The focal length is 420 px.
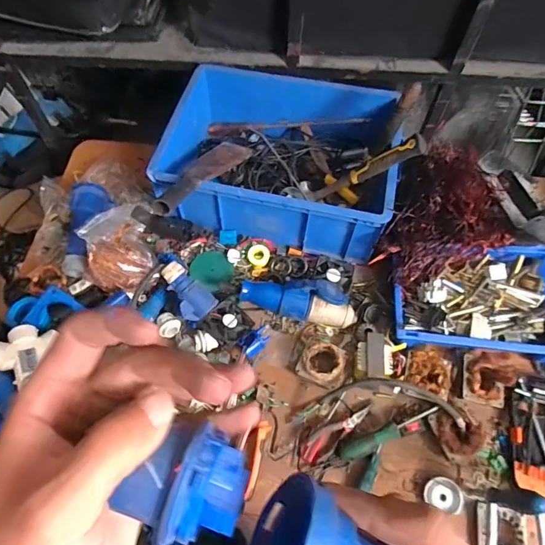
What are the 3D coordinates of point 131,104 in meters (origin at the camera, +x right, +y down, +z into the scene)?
(-0.593, -0.703, 1.718)

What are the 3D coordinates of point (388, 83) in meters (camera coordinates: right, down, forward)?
(0.279, -0.458, 1.022)

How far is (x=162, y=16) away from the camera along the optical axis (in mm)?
1019

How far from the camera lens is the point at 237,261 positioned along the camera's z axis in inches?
35.97

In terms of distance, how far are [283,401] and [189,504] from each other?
26.04 inches

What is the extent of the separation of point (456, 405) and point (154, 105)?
62.39 inches

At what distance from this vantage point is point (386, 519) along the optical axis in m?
0.173

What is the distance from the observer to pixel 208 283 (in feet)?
2.922

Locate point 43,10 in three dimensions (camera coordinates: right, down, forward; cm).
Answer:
(-47.5, -54.3, 83.9)

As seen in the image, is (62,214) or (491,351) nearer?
(491,351)

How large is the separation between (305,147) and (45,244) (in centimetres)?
64.8

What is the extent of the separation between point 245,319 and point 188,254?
19.9 cm

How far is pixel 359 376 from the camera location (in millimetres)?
813

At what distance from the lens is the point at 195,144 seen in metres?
1.026

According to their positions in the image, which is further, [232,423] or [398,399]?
[398,399]

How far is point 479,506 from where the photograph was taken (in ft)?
2.398

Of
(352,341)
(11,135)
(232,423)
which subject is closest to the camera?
(232,423)

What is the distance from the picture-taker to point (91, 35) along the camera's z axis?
90.8cm

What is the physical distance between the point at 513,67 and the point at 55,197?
1110 millimetres

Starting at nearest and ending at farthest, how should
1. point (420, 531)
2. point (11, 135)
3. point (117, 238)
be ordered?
point (420, 531) → point (117, 238) → point (11, 135)

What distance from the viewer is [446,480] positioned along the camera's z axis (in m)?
0.724

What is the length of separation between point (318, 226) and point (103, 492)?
727mm
